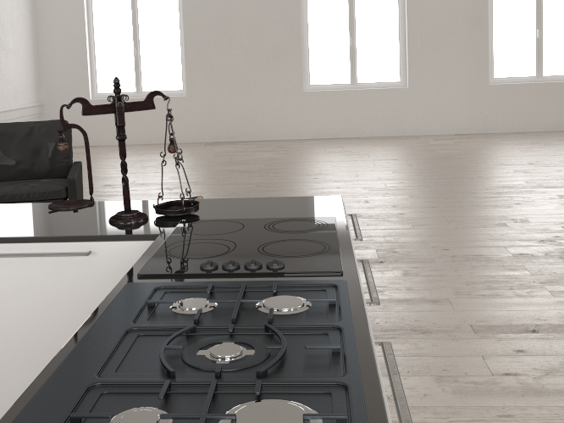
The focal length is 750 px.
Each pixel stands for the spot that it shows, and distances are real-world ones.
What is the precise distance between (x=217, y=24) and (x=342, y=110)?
2637mm

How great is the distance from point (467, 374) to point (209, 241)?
173 centimetres

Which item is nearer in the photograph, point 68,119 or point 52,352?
point 52,352

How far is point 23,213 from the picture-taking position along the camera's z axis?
271 centimetres

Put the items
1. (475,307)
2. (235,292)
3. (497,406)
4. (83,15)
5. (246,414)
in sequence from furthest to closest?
1. (83,15)
2. (475,307)
3. (497,406)
4. (235,292)
5. (246,414)

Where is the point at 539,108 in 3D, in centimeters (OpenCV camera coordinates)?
(433, -174, 1275)

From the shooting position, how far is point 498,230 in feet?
19.6

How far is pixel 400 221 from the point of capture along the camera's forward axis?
641 cm

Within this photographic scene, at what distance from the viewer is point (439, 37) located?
41.2 ft

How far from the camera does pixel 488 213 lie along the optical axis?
6628 millimetres

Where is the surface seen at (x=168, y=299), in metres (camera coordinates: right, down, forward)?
(-0.25, 0.19, 1.68)

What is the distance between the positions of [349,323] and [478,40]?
11.9m

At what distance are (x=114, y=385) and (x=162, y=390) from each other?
100mm

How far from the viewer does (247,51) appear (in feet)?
41.8

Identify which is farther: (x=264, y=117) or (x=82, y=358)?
(x=264, y=117)

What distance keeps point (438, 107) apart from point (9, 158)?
27.6ft

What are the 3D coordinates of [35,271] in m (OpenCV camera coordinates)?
(-0.78, 0.19, 2.35)

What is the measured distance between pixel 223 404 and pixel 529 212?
588 cm

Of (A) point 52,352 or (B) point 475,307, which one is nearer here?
(A) point 52,352

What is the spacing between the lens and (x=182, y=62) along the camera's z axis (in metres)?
13.0

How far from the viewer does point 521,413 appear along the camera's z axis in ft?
10.0

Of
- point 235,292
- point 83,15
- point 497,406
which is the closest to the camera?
point 235,292

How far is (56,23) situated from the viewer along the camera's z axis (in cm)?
1278
